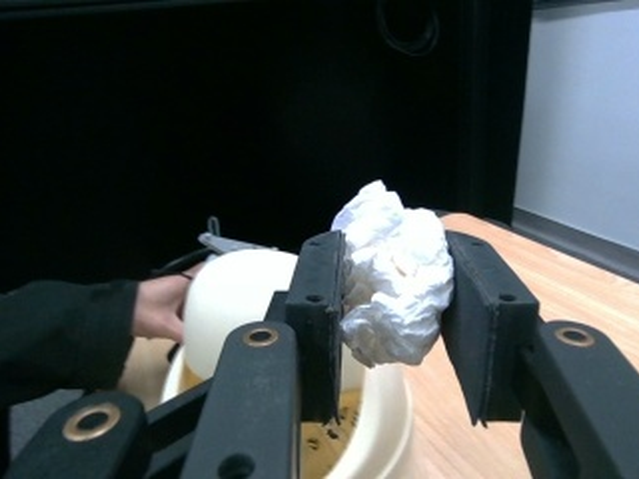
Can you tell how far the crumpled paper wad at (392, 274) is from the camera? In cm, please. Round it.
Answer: 9 cm
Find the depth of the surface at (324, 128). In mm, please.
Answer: 1397 mm
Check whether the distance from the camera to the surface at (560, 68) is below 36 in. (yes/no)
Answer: no
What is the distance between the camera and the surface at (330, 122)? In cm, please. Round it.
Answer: 140 cm
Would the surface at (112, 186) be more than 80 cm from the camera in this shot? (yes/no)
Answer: yes
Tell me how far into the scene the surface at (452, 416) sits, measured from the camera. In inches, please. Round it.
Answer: 15 in
